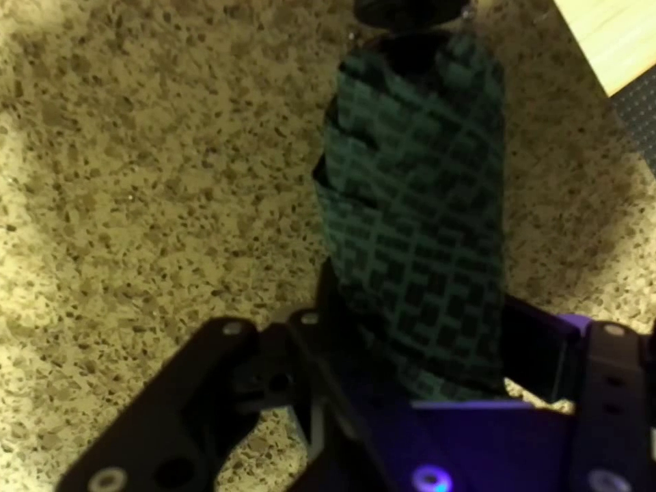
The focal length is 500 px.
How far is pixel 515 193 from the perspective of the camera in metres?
0.195

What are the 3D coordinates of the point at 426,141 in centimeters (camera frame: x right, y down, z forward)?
(2.4, -2.6, 12.5)

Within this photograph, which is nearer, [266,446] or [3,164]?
[3,164]

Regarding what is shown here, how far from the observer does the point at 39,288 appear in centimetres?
17.8

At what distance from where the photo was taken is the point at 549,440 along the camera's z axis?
86 millimetres

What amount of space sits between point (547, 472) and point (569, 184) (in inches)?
5.65

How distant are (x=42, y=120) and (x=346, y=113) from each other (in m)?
0.110

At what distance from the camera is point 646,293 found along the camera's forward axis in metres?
0.210

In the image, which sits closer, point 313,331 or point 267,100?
point 313,331

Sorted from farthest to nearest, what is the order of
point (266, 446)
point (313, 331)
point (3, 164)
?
point (266, 446), point (3, 164), point (313, 331)

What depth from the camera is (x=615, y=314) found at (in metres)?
0.209

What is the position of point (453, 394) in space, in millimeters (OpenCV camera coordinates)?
(33, 39, 132)

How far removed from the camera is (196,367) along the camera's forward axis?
10.4 cm

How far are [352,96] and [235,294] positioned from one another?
9.2 cm

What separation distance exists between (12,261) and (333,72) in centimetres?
13.3

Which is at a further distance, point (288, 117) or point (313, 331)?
point (288, 117)

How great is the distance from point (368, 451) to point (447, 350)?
6.0cm

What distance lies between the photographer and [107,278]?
180 millimetres

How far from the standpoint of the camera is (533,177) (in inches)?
7.69

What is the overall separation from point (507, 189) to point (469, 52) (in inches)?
3.32

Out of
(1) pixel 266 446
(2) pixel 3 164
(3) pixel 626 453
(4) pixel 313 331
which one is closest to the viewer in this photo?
(3) pixel 626 453

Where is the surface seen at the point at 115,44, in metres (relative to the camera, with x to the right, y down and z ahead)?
(-0.072, -0.069, 0.168)

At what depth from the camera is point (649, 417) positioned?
0.086 meters
